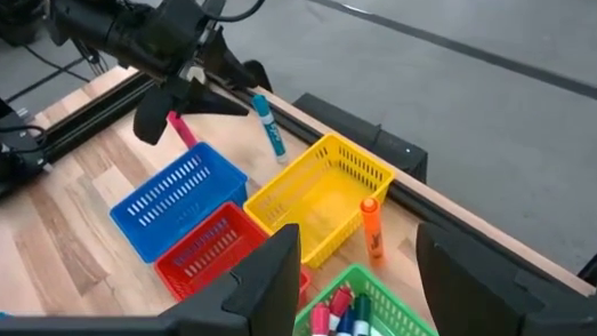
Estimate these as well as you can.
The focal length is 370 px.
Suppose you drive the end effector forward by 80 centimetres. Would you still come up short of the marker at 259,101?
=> no
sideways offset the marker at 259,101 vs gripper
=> left: 9.1 centimetres
